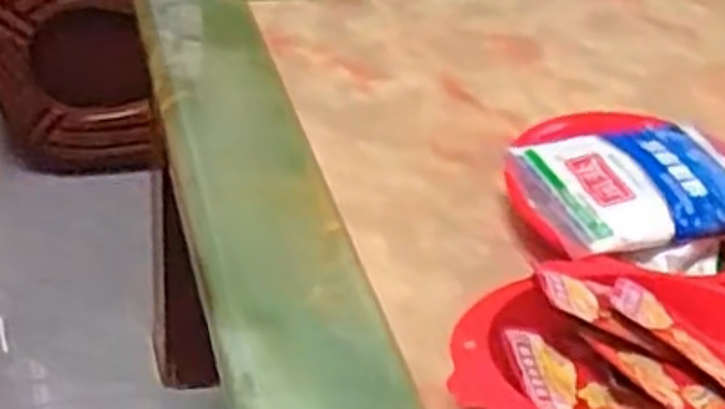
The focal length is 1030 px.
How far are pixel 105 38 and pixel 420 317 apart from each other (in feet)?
3.074

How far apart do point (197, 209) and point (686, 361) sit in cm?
34.3

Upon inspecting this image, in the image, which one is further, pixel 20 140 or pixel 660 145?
pixel 20 140

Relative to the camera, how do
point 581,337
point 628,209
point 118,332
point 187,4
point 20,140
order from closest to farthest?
1. point 581,337
2. point 628,209
3. point 187,4
4. point 118,332
5. point 20,140

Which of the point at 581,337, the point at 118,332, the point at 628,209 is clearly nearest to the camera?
the point at 581,337

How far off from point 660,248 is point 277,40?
0.398 m

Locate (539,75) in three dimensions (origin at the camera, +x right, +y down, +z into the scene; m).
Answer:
(0.158, -0.115, 0.933)

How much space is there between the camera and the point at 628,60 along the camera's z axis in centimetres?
96.4

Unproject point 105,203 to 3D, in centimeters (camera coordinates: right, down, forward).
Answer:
(-37.2, -0.1, 148.2)

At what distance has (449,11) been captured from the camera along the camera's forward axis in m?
1.020

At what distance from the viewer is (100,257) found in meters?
1.398

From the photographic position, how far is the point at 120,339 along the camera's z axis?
1322mm

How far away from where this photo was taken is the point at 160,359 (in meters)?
1.277

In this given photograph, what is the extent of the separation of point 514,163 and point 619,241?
9.7 centimetres

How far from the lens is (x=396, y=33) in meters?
0.961

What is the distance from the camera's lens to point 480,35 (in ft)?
3.239

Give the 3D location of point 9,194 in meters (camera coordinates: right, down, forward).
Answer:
(-0.517, -0.015, 1.494)

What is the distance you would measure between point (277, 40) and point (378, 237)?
11.02 inches

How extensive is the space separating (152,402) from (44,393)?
0.142 m

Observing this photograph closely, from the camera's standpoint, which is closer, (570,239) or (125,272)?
(570,239)

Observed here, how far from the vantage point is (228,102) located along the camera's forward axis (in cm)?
85.2

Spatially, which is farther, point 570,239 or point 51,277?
point 51,277

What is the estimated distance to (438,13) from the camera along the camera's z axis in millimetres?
1014
